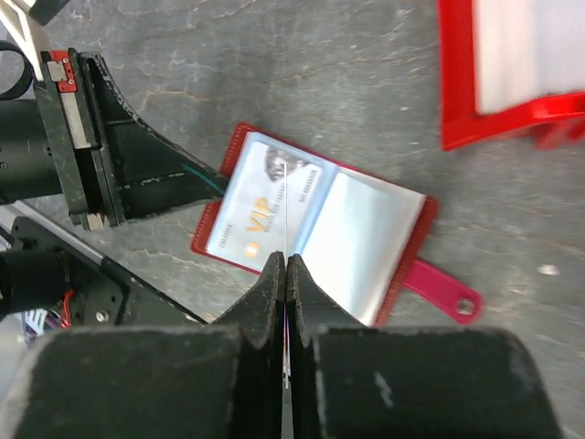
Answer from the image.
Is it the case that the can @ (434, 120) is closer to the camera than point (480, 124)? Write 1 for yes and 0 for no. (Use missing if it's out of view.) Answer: missing
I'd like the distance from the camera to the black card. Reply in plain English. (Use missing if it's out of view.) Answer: missing
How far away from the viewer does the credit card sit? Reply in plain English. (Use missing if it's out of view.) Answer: Roughly 26.6 centimeters from the viewpoint.
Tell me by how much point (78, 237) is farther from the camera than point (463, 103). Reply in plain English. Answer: It's 19.7 centimeters deeper.
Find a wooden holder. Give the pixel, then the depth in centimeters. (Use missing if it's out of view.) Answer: missing
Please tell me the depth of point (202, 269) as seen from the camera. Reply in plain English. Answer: 31.9 centimeters, roughly.
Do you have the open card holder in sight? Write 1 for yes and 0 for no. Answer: 1
